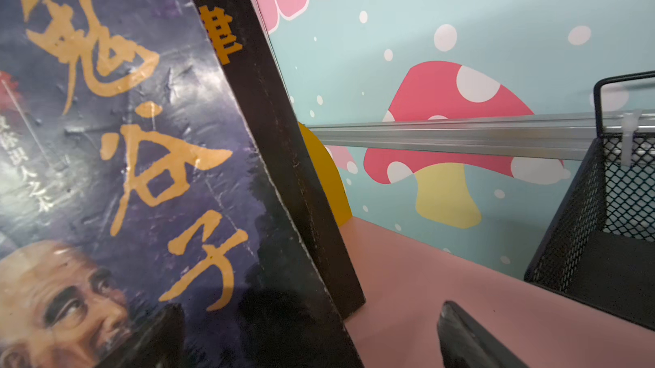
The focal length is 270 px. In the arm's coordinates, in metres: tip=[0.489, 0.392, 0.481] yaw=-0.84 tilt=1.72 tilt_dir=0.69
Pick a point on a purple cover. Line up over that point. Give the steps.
Purple cover: pixel (76, 145)
Spot straight below the gripper: below the image
Error right in the image ~ -0.058 m
Error up in the image ~ 0.012 m
Image right, in the arm's axes = (cos(yaw), sin(yaw)) = (cos(-0.84), sin(-0.84)) = (0.667, -0.745)
Image up, in the arm's axes = (-sin(yaw), cos(yaw)) = (0.745, 0.667)
Move = error right * image right + error up * image up = -0.058 * (0.667, -0.745) + 0.012 * (0.745, 0.667) = (-0.030, 0.051) m
Target = tip + move = (0.489, 0.392) + (-0.030, 0.051) = (0.459, 0.443) m
Distance to move = sqrt((-0.030)**2 + 0.051**2) = 0.059 m
Lined up before moving (within 0.02 m)? 0.059 >= 0.02, so no
